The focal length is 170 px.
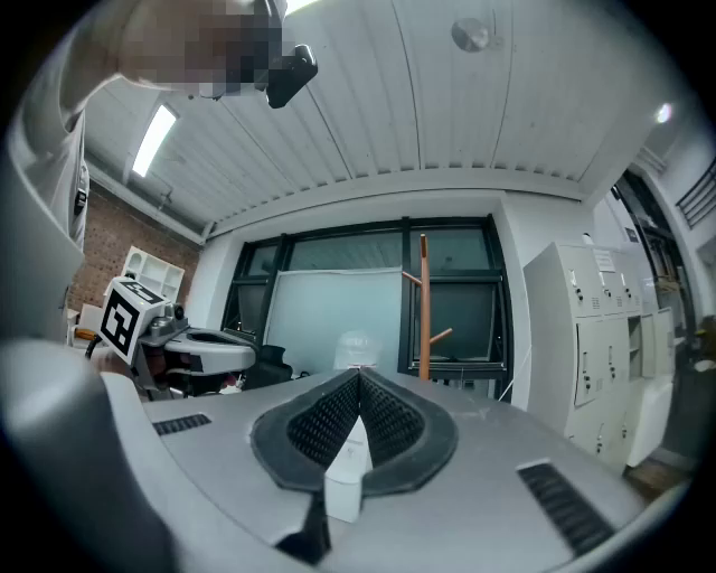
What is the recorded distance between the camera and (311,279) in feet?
6.50

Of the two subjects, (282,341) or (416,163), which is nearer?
(416,163)

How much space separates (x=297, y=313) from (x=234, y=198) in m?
1.97

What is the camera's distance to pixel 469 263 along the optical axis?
162.1cm

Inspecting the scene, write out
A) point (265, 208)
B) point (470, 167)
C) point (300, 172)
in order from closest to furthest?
1. point (470, 167)
2. point (300, 172)
3. point (265, 208)

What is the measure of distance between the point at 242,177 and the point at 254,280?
4.594 ft

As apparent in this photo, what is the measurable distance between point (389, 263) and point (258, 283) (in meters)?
1.80

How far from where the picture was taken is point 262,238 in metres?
2.49

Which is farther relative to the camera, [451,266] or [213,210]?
[213,210]

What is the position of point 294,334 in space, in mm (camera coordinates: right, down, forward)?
(-745, 571, 1809)

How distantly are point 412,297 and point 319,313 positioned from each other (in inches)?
38.99

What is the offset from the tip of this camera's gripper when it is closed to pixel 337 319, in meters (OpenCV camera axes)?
(-0.231, 0.315, 1.609)

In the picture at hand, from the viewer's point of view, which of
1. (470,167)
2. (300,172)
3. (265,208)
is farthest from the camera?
(265,208)

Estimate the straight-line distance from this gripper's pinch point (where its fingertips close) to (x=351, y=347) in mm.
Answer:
877

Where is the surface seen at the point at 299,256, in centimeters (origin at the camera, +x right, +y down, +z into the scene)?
(-85.5, -38.0, 227.2)

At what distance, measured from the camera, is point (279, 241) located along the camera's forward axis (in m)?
2.29

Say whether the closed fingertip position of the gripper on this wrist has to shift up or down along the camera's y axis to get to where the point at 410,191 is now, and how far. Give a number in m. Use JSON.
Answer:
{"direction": "up", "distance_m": 0.988}

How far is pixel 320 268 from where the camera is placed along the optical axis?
2.09m

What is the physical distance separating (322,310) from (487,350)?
5.720 ft

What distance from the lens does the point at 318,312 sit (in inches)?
71.06

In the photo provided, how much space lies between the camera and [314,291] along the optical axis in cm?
191.1

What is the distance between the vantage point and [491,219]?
57.95 inches

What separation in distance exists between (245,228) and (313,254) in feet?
4.16

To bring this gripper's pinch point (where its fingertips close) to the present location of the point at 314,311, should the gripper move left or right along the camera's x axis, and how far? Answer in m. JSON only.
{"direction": "left", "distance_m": 0.496}

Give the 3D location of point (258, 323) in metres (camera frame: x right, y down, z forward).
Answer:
(-1.283, 0.508, 1.925)

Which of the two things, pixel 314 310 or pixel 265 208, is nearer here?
pixel 314 310

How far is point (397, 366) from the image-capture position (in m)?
1.38
